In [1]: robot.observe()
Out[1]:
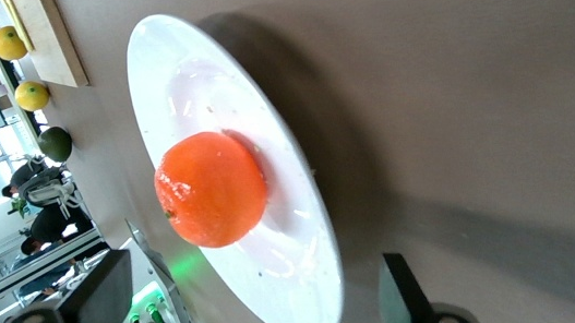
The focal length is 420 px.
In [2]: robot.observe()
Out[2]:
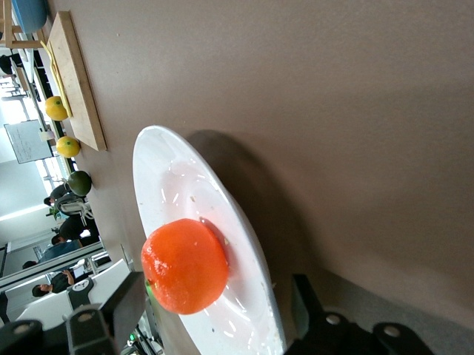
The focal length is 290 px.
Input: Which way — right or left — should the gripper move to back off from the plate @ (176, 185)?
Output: Right.
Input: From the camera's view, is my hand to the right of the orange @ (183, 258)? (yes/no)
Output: Yes.
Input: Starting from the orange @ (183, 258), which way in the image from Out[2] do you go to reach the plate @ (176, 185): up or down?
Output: Up.
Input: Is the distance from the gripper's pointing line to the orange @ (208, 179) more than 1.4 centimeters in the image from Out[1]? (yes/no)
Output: Yes.
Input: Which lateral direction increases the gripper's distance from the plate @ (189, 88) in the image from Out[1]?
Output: Right.
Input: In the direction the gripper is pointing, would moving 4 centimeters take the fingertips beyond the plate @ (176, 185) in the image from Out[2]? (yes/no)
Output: No.
